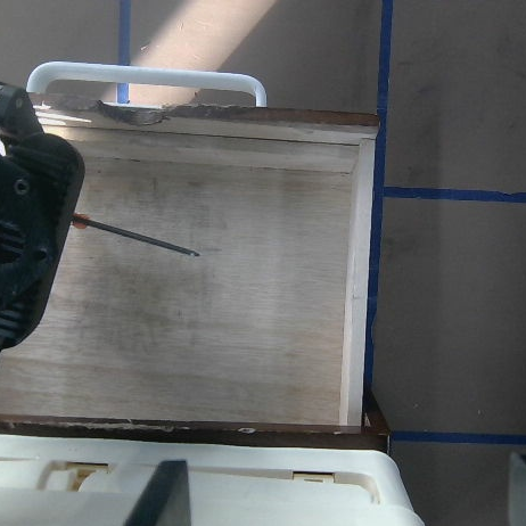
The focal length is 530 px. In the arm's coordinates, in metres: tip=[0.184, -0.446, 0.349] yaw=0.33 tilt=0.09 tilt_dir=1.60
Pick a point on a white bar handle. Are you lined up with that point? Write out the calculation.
White bar handle: pixel (51, 71)
Going straight down, the gripper lands at: (318, 347)
Gap right in the picture ≈ -0.178 m
Gap up in the picture ≈ 0.198 m
Picture right, in the arm's axes = (cos(yaw), sin(yaw)) = (cos(0.33), sin(0.33)) = (0.946, 0.324)
Picture up, in the arm's axes = (-sin(yaw), cos(yaw)) = (-0.324, 0.946)
Move = gap right × picture right + gap up × picture up = -0.178 × (0.946, 0.324) + 0.198 × (-0.324, 0.946) = (-0.233, 0.130) m
Target = tip + move = (0.184, -0.446) + (-0.233, 0.130) = (-0.049, -0.316) m
Distance to move = √((-0.233)² + 0.130²) = 0.267 m
Lined up (within 0.02 m)? 0.267 ≥ 0.02, so no
